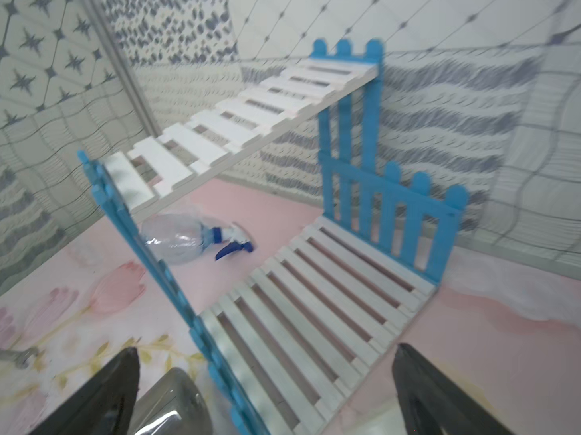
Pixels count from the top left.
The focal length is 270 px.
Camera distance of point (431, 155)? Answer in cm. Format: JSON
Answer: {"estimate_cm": 42.2}
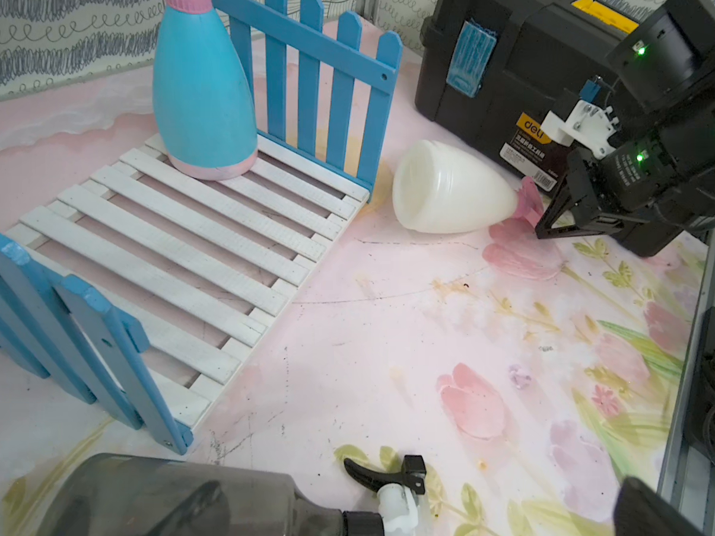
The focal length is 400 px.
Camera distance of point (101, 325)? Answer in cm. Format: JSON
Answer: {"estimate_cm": 17.3}
